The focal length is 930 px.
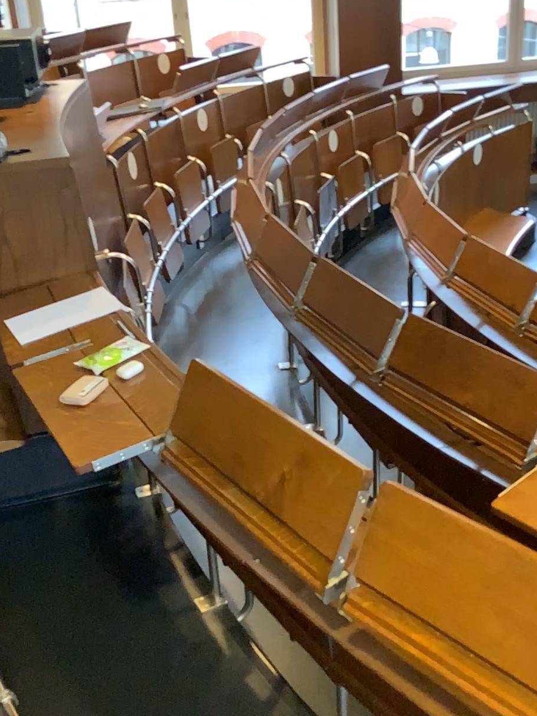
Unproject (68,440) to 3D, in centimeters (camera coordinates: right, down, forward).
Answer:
(-43, 18, 201)

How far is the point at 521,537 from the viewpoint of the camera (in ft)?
6.91

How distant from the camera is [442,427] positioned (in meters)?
2.43

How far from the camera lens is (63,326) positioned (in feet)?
8.26

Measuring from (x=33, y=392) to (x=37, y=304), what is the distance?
64 cm

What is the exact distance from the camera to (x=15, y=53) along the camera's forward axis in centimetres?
371

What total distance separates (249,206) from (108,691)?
2042mm

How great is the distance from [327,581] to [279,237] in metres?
2.02

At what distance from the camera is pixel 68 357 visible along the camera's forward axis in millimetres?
2336

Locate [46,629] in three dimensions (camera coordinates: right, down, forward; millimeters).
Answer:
(-607, 743, 2552)

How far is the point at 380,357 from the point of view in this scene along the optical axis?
2621 mm

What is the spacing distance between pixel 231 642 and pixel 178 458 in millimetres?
784

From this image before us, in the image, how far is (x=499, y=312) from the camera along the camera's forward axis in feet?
11.5

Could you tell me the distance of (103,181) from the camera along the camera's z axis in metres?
4.43

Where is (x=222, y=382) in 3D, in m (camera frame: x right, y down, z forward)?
(-0.09, 0.05, 1.82)

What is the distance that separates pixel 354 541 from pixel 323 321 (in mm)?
1585

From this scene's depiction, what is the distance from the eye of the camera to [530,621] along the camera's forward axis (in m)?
1.20
